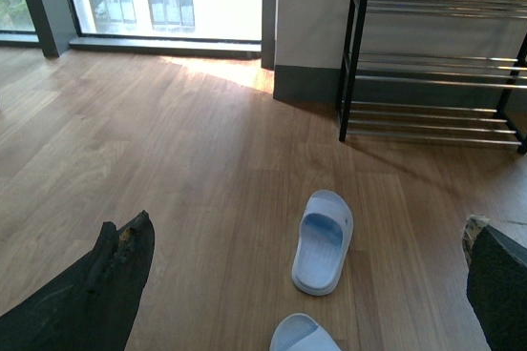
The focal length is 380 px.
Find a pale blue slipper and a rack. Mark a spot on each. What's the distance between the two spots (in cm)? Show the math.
Pale blue slipper: at (326, 222), depth: about 75.1 cm
Rack: at (482, 126), depth: about 113.5 cm
Offset across the image: about 56.6 cm
Depth offset = 113.5 - 75.1 = 38.4 cm
Straight-line distance = sqrt(offset across the image^2 + depth offset^2) = sqrt(56.6^2 + 38.4^2) = 68.4 cm
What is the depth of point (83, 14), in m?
1.698
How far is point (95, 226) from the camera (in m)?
0.761
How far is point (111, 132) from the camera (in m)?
1.066
